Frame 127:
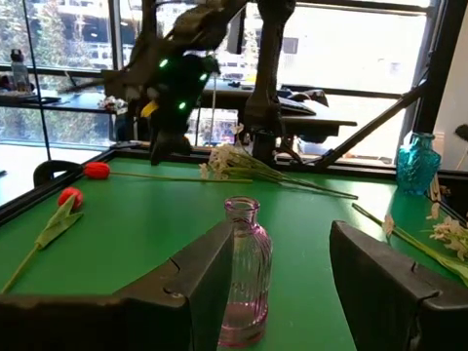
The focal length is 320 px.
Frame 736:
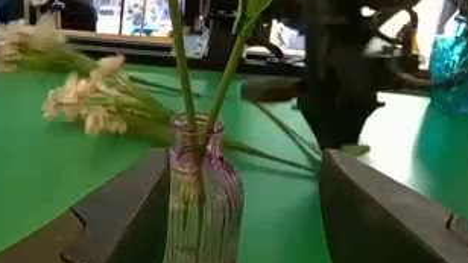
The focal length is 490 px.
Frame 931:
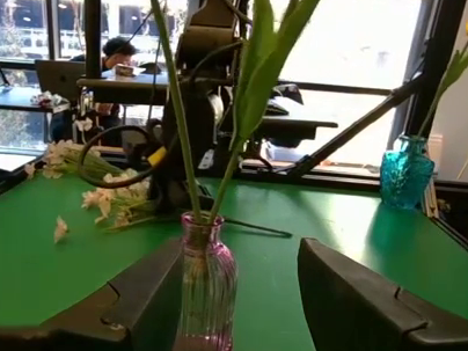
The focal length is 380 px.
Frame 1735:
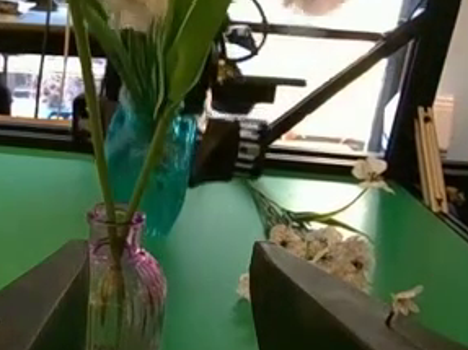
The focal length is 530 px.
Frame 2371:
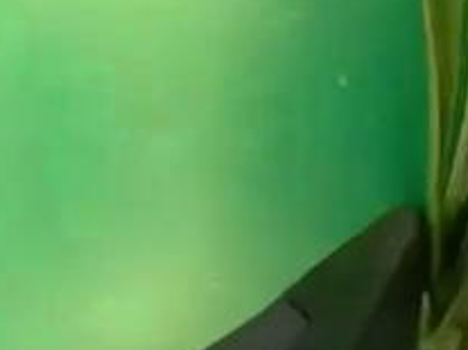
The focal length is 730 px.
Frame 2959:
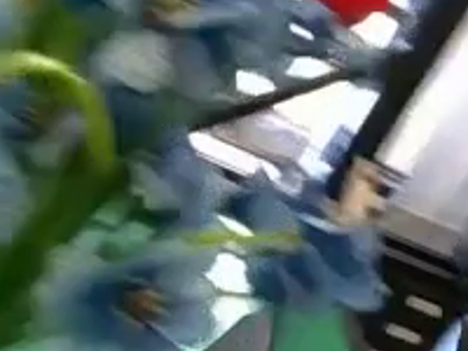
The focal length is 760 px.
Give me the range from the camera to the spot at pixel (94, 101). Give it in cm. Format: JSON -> {"result_cm": 15.3}
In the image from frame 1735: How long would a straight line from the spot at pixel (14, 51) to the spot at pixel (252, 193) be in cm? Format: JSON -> {"result_cm": 64.2}
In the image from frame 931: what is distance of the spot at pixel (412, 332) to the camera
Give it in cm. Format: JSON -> {"result_cm": 5.9}
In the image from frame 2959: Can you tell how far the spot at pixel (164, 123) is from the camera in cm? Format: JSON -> {"result_cm": 16.5}
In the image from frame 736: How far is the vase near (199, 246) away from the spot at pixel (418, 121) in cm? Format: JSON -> {"result_cm": 49.4}
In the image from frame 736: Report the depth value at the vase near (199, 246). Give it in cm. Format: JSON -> {"result_cm": 25.7}
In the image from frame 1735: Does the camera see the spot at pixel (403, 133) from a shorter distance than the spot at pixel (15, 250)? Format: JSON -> {"result": false}
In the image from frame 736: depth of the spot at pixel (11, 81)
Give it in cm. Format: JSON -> {"result_cm": 63.9}
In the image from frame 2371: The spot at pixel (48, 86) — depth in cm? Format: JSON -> {"result_cm": 11.6}
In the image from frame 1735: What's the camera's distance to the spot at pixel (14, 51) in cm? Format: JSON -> {"result_cm": 102.4}
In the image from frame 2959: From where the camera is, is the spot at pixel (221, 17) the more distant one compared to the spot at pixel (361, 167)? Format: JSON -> {"result": false}
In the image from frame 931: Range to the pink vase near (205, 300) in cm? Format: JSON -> {"result_cm": 23.6}
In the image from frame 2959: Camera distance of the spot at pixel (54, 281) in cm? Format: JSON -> {"result_cm": 15.2}
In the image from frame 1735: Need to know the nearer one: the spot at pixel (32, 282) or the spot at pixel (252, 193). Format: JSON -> {"result": "spot at pixel (32, 282)"}
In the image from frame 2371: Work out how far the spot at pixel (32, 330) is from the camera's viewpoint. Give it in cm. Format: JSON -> {"result_cm": 13.2}
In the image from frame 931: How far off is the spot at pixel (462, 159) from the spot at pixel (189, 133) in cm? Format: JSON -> {"result_cm": 364.7}
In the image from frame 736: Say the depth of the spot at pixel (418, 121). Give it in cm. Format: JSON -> {"result_cm": 67.0}
